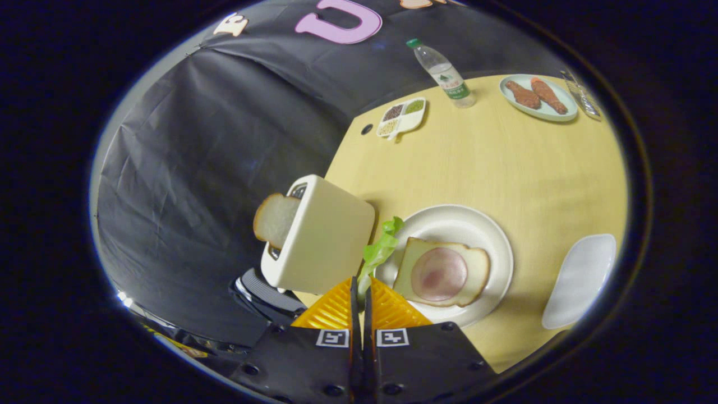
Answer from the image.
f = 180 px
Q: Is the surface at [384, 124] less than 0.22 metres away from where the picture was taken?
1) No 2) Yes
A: 1
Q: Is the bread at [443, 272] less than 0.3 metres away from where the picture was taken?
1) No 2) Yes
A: 2
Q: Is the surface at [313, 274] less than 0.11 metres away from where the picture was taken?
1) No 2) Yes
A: 1
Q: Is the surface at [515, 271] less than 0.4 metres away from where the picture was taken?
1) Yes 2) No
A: 1
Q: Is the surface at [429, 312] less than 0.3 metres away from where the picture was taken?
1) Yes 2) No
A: 1
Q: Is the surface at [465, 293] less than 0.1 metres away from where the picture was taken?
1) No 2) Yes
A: 1
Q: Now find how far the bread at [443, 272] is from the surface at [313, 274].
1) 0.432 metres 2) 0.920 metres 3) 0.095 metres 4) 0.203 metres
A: 4
